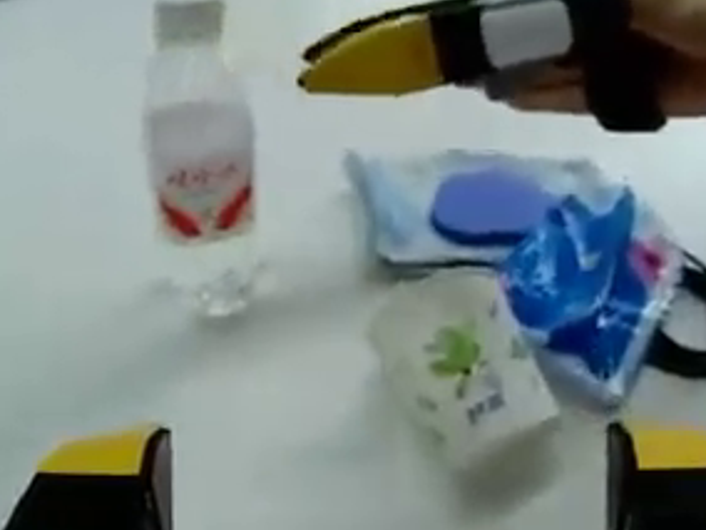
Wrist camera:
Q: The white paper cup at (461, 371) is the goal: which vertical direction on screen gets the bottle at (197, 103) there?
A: down
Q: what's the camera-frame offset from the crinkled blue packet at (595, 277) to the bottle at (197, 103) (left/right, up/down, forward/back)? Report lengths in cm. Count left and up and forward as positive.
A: [21.0, 8.7, -8.4]
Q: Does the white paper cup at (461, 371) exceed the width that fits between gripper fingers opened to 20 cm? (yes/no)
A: no
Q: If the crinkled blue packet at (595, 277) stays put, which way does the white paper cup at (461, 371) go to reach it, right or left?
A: right
